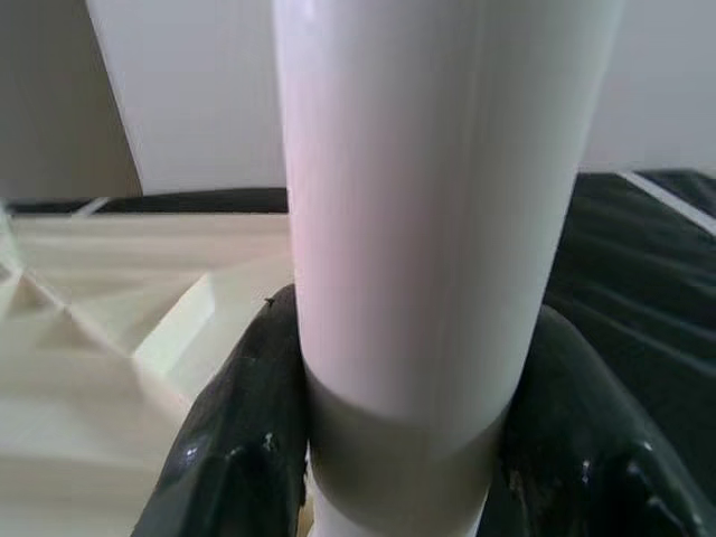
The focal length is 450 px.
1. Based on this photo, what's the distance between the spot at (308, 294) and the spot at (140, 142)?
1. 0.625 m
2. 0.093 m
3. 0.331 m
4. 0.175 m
1
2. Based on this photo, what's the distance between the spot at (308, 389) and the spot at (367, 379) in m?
0.012 m
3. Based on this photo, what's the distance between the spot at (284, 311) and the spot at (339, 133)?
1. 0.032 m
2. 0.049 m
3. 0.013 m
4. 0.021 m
1
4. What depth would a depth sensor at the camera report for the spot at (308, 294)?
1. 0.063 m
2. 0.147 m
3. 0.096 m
1
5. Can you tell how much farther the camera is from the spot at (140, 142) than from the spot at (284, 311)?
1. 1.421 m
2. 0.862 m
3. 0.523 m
3
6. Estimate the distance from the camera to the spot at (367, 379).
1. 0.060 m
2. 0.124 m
1
